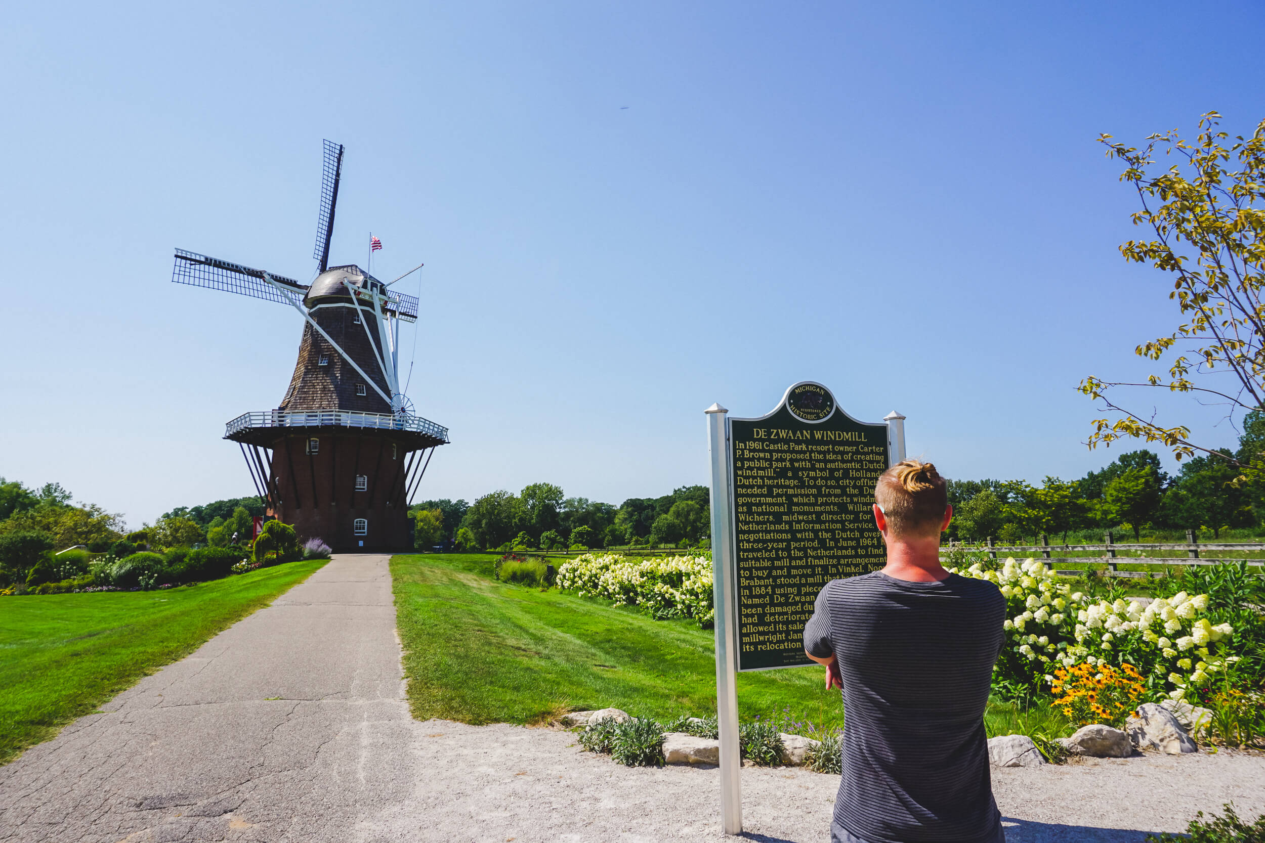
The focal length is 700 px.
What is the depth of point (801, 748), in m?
5.80
